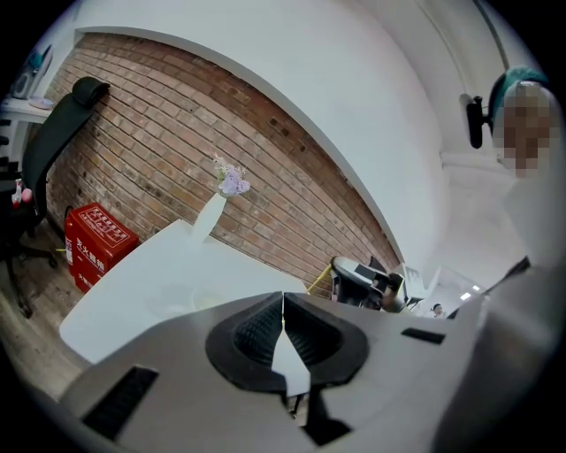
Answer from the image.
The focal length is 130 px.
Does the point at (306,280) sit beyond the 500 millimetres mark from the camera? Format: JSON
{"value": true}
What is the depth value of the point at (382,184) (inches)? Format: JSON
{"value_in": 27.9}
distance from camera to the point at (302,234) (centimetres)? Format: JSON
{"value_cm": 79.6}
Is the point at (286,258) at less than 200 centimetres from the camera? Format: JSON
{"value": true}
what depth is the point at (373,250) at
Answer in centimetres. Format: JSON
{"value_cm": 110.0}
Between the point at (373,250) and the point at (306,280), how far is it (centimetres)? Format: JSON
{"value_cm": 71.7}
